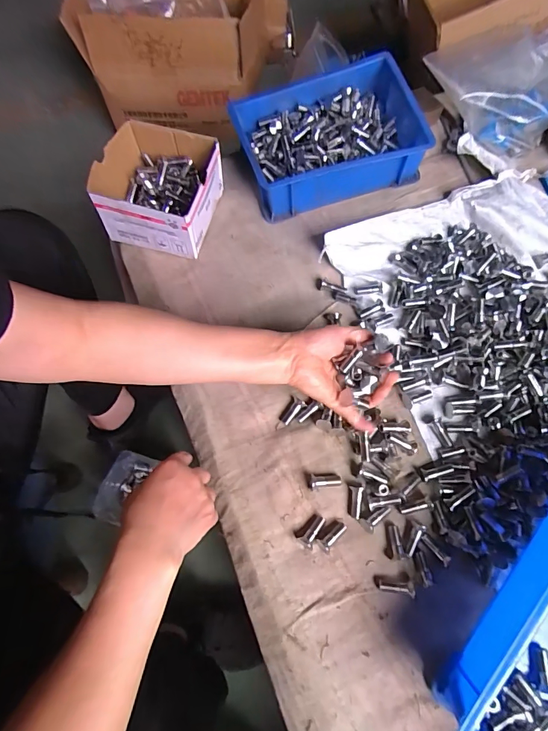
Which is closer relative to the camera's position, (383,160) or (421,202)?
(383,160)

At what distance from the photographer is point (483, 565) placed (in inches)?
16.07

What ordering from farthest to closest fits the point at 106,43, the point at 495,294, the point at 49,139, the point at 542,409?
the point at 49,139, the point at 106,43, the point at 495,294, the point at 542,409

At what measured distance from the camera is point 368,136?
0.620 metres

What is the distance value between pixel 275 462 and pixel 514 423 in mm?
281

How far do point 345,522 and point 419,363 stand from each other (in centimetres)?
21.3

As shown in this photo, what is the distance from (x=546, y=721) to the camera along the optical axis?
1.133ft

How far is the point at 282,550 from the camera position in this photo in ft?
1.399

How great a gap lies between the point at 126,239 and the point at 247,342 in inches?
11.62

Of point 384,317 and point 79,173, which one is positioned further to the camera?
point 79,173

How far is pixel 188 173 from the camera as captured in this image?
0.597 metres

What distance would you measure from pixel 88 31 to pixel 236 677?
1335 mm

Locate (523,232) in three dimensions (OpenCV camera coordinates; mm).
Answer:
(366, -192, 587)

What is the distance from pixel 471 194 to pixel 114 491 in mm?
704

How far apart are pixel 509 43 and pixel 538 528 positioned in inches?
25.33

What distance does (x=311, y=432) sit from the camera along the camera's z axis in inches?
18.77

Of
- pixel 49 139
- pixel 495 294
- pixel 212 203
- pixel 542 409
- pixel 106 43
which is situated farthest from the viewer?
pixel 49 139

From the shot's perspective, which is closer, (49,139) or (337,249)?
(337,249)

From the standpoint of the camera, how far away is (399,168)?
0.575m

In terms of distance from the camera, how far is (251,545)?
430 millimetres

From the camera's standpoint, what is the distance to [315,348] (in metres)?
0.418

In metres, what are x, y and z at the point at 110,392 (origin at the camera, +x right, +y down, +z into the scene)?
(-0.267, 0.047, 0.675)

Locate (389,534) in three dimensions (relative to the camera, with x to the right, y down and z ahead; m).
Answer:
(0.126, 0.185, 0.429)
